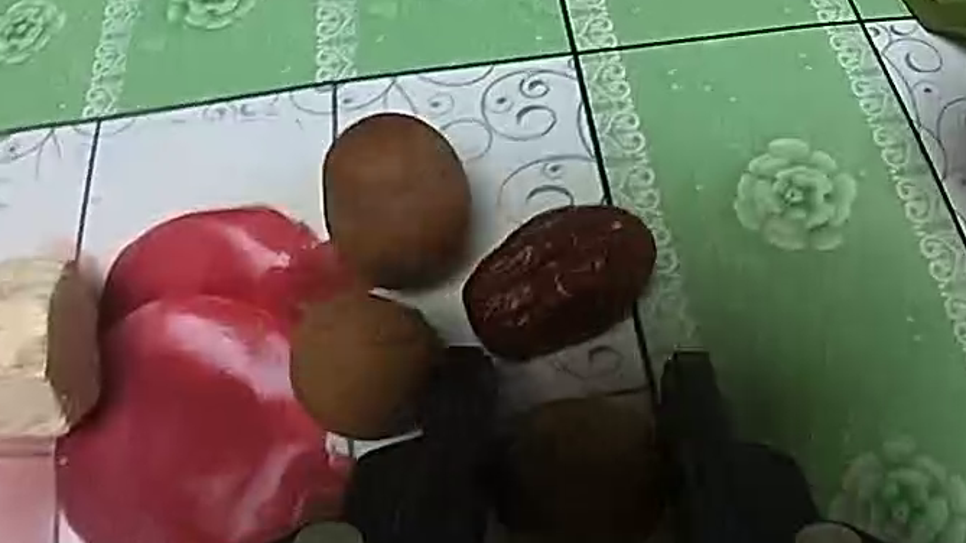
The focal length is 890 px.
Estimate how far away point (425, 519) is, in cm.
8.6
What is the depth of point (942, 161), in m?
0.16
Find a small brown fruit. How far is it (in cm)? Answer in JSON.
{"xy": [585, 467], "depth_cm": 11.0}
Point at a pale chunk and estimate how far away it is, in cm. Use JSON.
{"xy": [0, 348], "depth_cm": 10.2}
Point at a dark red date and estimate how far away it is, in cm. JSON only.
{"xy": [560, 283], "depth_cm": 12.6}
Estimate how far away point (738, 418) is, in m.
0.13
